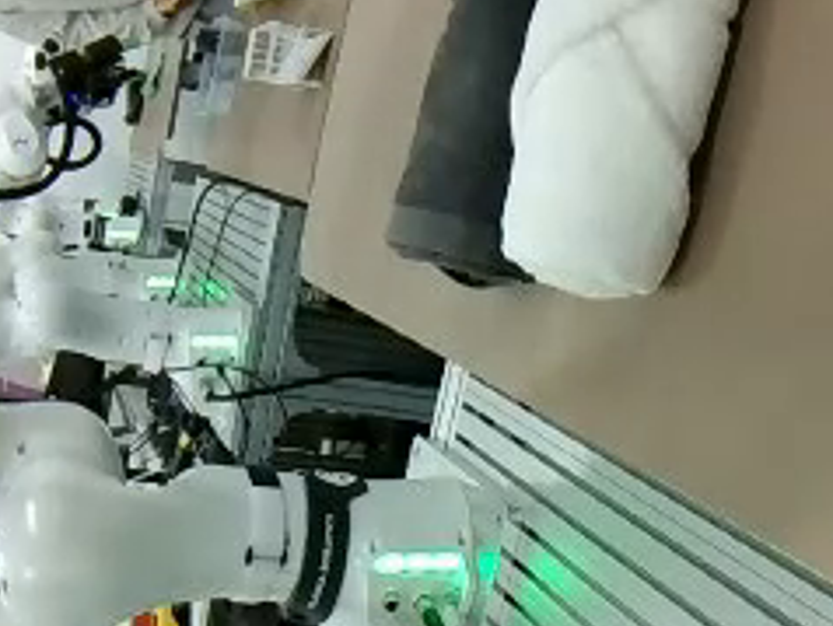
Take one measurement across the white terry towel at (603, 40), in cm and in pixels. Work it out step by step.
Actual size ≈ 8.5 cm
Edge pixels: (529, 22), (720, 69)
Size in the image = √((720 - 529)² + (69 - 22)²) = 197 px
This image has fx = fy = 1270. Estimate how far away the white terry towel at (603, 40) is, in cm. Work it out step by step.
Distance = focal length × actual size / size in the image = 1270 × 8.5 / 197 = 54.8 cm
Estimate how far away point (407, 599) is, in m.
1.056
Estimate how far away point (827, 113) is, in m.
0.472
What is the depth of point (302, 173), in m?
2.133
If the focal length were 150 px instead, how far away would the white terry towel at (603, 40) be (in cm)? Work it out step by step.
Distance = focal length × actual size / size in the image = 150 × 8.5 / 197 = 6.5 cm
